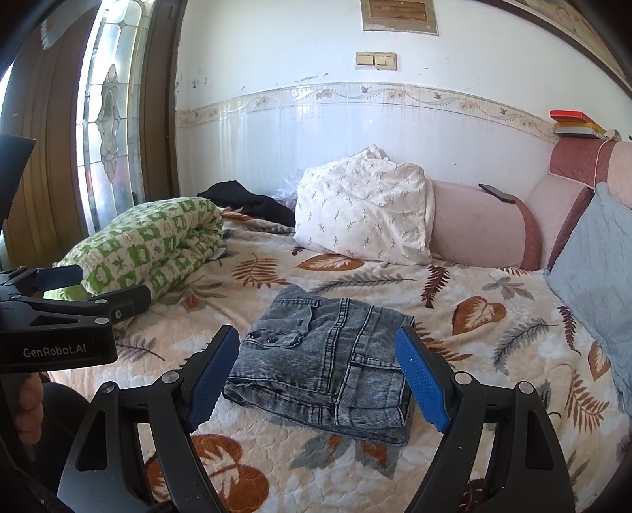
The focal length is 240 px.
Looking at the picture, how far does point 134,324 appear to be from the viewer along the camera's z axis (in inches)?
13.20

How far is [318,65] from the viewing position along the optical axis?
2.471 feet

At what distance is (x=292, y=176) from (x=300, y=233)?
0.390 meters

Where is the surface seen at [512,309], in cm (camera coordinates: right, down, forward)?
(42.6, 10.0, 38.6)

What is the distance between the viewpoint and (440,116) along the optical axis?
0.703 m

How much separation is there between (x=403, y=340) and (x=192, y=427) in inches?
3.98

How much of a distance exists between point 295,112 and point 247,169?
1.141ft

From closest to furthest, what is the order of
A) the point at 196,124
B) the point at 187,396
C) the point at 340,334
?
1. the point at 187,396
2. the point at 340,334
3. the point at 196,124

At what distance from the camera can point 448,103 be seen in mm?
669

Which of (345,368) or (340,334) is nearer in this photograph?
(345,368)

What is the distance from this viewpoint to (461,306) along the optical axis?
0.413 meters

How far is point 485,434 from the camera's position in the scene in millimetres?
176

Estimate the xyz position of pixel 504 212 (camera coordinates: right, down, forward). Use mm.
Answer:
(596, -161, 577)

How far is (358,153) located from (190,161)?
900 mm

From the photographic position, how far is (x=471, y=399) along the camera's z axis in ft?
0.197

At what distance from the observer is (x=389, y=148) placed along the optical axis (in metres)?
0.823

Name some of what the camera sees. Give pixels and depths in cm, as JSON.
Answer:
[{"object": "folded pants", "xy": [328, 363], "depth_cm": 24.0}, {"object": "bed", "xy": [493, 347], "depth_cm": 30.9}]

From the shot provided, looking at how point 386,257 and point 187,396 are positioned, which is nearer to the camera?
point 187,396
